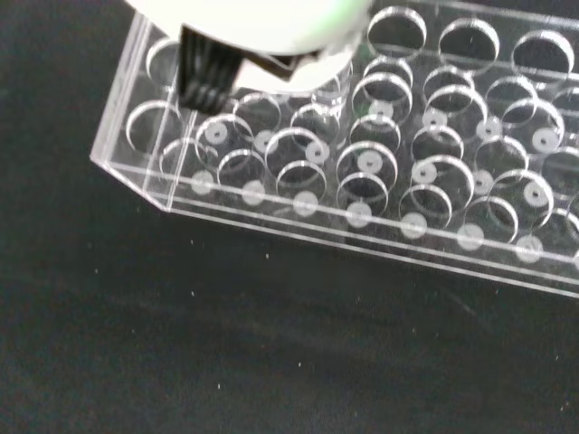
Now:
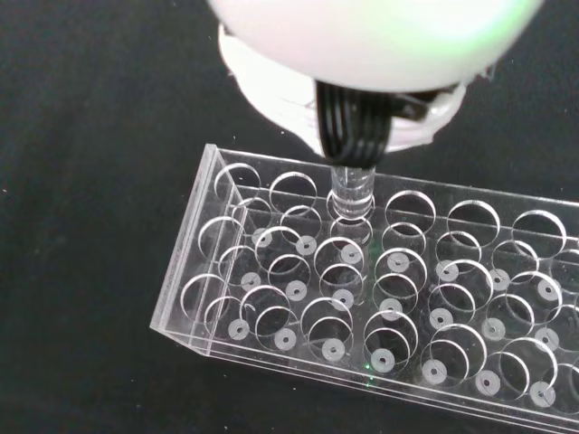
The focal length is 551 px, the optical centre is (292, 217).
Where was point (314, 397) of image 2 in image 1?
[284, 253]
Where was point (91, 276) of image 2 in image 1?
[37, 124]
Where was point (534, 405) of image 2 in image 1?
[518, 261]
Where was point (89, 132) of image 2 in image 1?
out of view
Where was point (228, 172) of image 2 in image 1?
out of view
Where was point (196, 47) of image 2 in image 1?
out of view
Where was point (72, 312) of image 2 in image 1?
[17, 163]
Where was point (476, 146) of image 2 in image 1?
out of view
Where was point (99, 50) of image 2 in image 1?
out of view
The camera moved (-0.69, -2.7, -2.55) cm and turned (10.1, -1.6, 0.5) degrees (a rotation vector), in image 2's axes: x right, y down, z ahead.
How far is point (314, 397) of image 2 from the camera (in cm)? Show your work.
Match in image 1: (284, 253)
Lens distortion: small
Without the rotation = (284, 253) rotated by (-10.1, 1.6, -0.5) degrees = (300, 353)
Parallax in y = 353 - 397 = -44 px
Pixels from centre = 353 - 217 = 136 px
Depth = (focal length * move down - pixels from centre * move ahead) / parallax = (551 * (-2.7) - 136 * (-2.55)) / (-44) = (-1487.7 - (-346.8)) / (-44) = -1140.9 / (-44) = 25.9 cm
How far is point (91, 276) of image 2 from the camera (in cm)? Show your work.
Match in image 1: (37, 124)
Lens distortion: small
Without the rotation = (37, 124) rotated by (-10.1, 1.6, -0.5) degrees = (58, 225)
Parallax in y = 225 - 276 = -51 px
Pixels from centre = 225 - 217 = 8 px
Depth = (focal length * move down - pixels from centre * move ahead) / parallax = (551 * (-2.7) - 8 * (-2.55)) / (-51) = (-1487.7 - (-20.4)) / (-51) = -1467.3 / (-51) = 28.8 cm
